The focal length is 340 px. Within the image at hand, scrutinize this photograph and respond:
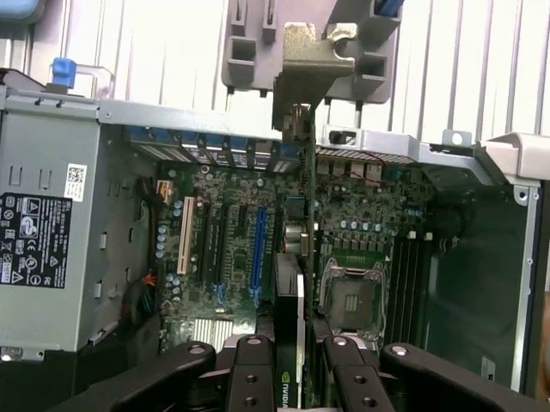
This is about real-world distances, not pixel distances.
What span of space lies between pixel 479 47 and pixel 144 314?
0.515m

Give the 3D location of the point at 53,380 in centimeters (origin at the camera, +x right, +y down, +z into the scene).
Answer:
(-15.3, 11.9, 23.2)

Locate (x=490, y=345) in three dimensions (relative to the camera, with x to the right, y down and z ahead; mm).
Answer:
(186, 117, 288)

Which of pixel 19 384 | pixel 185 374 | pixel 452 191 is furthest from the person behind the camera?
pixel 452 191

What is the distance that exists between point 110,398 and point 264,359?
40 mm

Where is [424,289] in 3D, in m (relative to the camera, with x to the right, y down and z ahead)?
(0.180, 0.095, 0.401)

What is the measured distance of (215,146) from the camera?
0.281 metres

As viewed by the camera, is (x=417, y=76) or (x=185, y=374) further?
(x=417, y=76)

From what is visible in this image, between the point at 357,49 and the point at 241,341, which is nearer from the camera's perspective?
the point at 241,341

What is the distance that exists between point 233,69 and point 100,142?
19.3 cm

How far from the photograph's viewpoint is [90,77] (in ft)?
0.843

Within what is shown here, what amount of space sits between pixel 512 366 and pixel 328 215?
0.216m

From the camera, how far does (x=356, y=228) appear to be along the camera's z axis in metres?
0.395

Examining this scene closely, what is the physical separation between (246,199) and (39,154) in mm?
206

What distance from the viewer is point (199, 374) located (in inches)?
3.71

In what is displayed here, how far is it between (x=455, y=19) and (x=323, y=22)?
17.5 cm

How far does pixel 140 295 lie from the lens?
1.070ft

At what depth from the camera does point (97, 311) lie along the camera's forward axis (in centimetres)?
26.3

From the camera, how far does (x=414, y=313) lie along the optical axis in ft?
1.309

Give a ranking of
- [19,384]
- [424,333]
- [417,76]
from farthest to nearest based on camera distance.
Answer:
[417,76], [424,333], [19,384]

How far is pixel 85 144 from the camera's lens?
0.236 meters

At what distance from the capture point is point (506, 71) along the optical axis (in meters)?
0.434

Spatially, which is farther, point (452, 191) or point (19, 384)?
point (452, 191)
